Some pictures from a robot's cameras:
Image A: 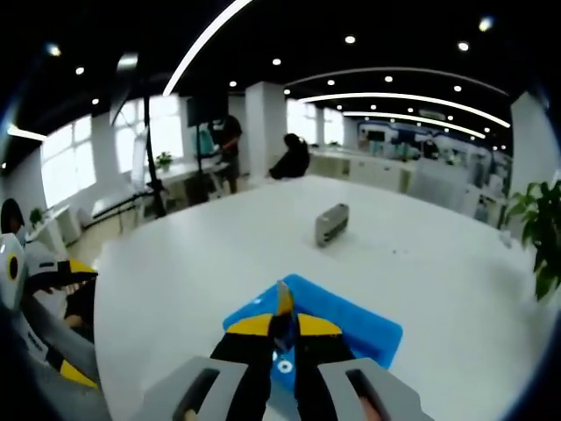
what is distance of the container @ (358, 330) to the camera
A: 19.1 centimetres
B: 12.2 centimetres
A
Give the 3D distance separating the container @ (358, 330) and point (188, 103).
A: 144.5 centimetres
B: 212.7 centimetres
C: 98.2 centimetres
B
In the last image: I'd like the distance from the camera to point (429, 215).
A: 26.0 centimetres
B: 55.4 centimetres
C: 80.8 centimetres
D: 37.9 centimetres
B
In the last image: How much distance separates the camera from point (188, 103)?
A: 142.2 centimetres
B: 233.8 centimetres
A
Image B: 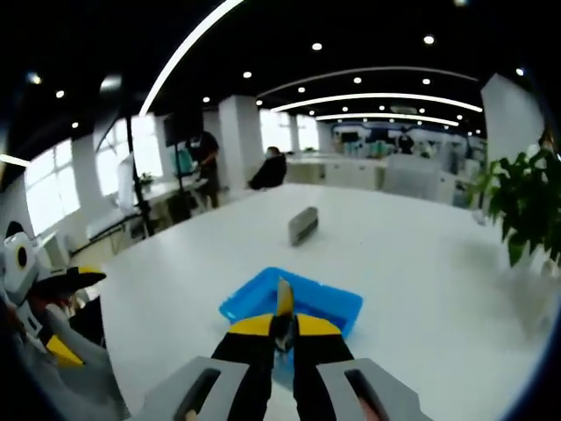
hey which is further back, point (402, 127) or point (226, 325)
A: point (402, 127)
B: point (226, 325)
A
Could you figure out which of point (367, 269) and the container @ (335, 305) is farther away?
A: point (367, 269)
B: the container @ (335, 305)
A
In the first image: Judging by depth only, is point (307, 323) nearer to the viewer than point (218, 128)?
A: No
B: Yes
B
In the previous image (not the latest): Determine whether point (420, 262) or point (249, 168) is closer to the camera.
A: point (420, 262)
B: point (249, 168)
A
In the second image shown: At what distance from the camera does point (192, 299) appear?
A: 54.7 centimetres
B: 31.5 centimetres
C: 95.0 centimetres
B
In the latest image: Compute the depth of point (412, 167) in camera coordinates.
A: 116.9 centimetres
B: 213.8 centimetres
A
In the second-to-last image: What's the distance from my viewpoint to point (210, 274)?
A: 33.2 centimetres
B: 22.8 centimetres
A
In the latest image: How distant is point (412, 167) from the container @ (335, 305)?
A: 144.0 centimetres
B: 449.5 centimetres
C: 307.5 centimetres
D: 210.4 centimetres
A
